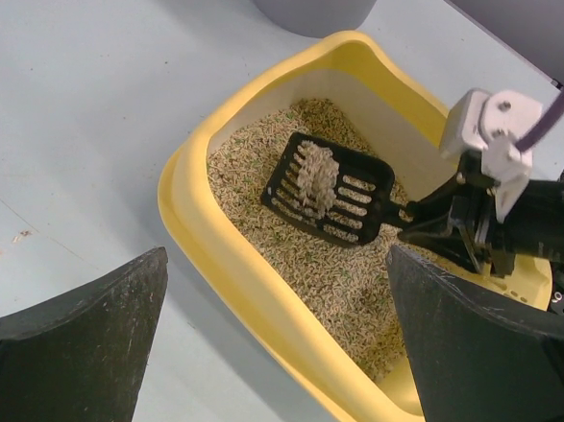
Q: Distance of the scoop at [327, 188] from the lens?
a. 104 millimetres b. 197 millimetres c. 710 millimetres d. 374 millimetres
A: d
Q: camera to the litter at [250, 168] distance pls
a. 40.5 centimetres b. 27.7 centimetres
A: a
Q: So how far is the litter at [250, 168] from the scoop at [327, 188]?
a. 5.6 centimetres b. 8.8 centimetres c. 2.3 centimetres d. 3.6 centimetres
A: b
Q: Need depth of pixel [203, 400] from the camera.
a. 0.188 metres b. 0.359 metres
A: b
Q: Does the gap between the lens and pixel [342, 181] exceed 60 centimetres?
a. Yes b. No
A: b
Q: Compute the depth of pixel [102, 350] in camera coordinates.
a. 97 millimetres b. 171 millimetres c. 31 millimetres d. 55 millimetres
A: a
